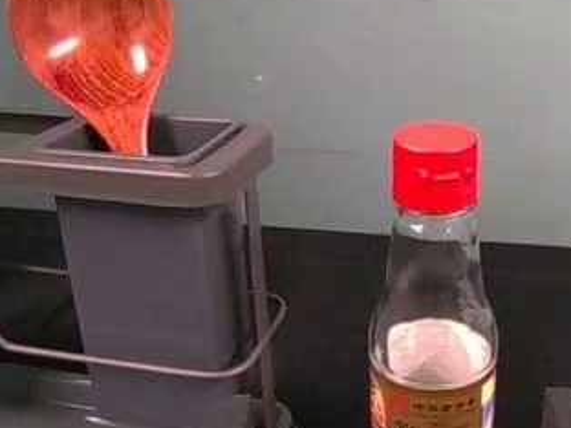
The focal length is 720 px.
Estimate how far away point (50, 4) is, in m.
0.277
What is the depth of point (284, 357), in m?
0.411
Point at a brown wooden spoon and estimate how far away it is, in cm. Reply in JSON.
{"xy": [92, 32], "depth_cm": 28.4}
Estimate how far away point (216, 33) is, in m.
0.840
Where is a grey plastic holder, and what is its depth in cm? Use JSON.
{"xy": [123, 178], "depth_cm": 24.2}
